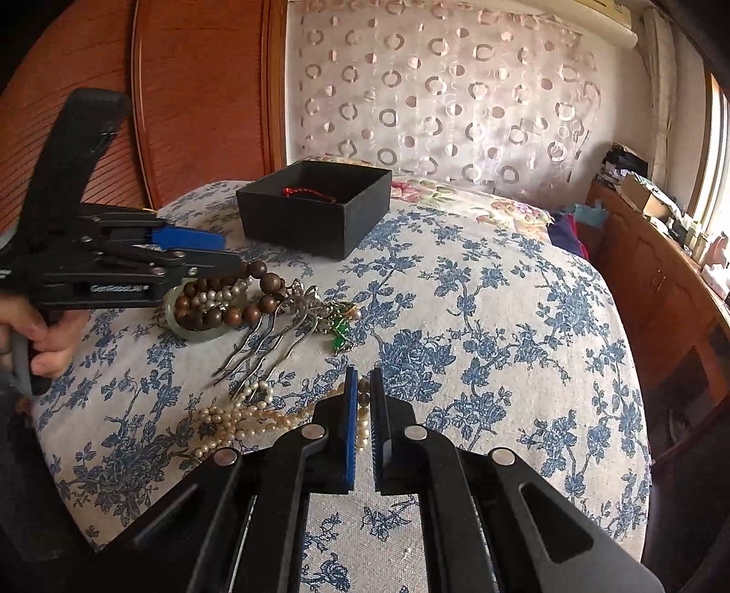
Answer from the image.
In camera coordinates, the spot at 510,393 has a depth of 161 millimeters.
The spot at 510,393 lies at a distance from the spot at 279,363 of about 154 millimeters.
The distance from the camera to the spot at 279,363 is 175 millimeters.
